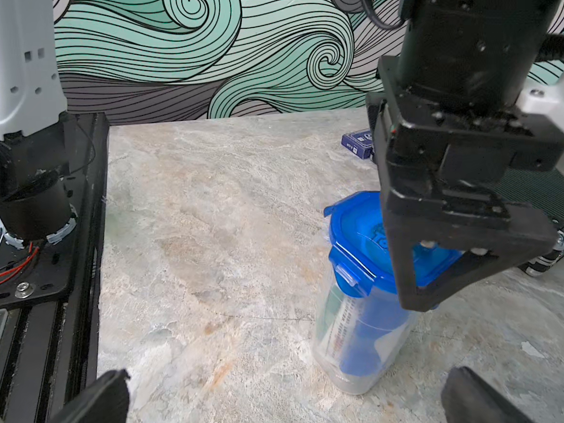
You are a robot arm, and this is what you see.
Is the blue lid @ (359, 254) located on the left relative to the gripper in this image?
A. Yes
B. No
B
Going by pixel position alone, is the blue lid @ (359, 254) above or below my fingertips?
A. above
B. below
A
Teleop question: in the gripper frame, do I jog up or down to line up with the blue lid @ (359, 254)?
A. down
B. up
A
